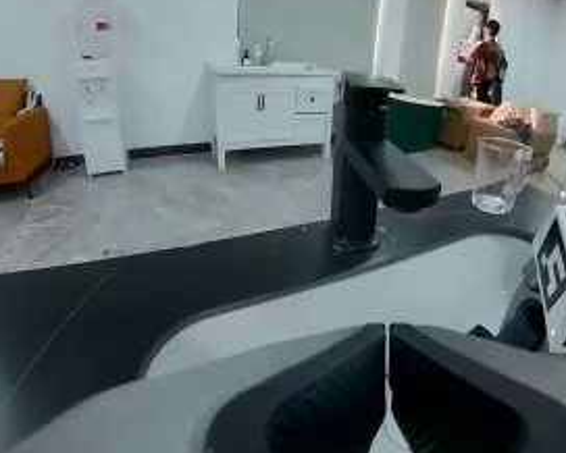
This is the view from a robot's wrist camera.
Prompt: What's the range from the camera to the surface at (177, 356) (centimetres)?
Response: 24.3 centimetres.

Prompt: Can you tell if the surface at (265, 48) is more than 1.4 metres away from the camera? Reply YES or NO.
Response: YES.

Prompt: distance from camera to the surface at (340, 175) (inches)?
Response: 11.6 inches.

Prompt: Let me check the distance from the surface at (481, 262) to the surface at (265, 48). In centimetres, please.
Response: 278.7 centimetres.

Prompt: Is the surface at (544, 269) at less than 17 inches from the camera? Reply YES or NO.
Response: YES.

